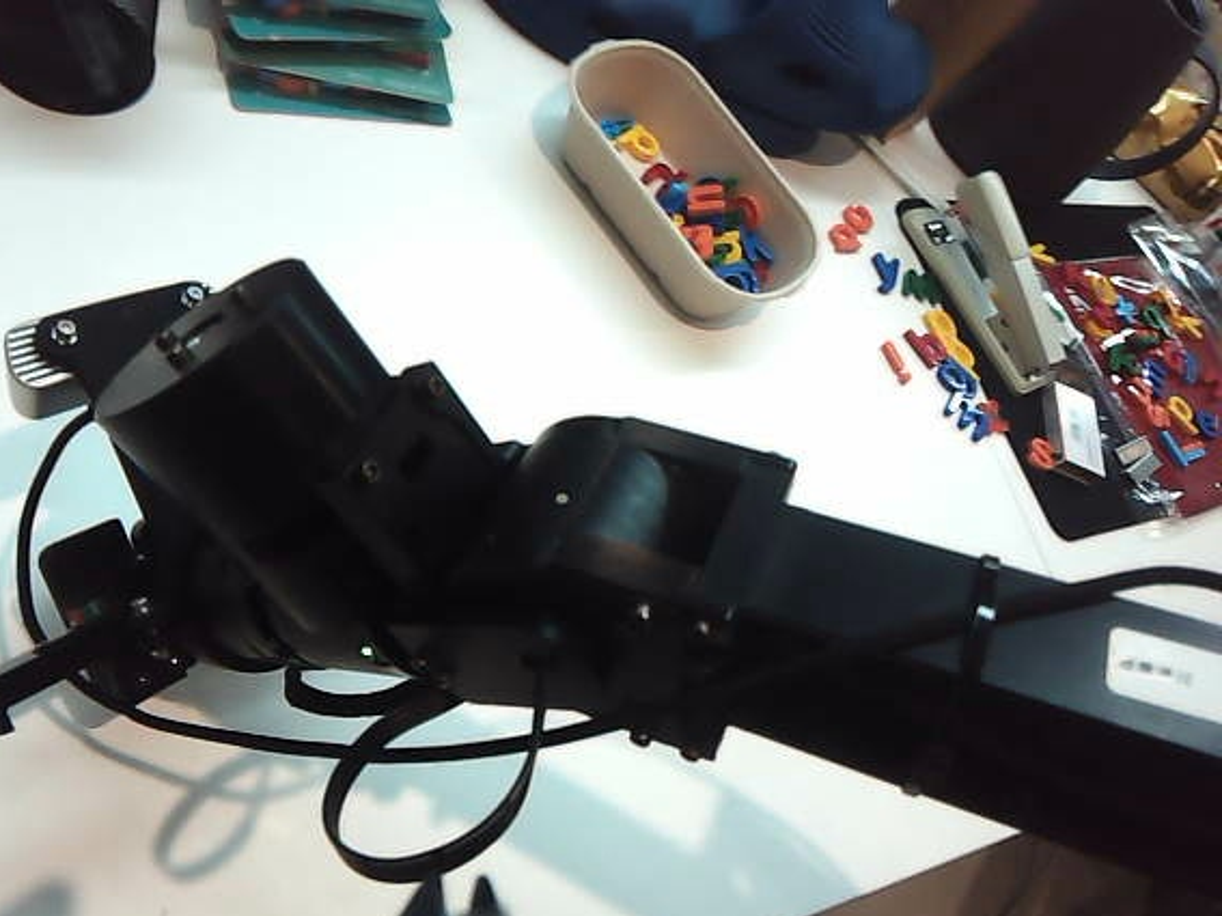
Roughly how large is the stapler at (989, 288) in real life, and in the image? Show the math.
Real span ≈ 14.6 cm
Edges: (954, 209), (1034, 388)
Span in the image = sqrt((1034 - 954)^2 + (388 - 209)^2) = 196 px
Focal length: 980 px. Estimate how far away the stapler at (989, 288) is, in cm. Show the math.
Distance from the camera = focal length * real span / span in the image = 980 * 14.6 / 196 = 73.0 cm
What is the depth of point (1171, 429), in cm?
76.1
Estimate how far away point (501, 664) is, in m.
0.23
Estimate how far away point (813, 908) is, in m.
0.48
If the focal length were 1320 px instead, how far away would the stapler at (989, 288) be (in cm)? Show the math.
Distance from the camera = focal length * real span / span in the image = 1320 * 14.6 / 196 = 98.3 cm
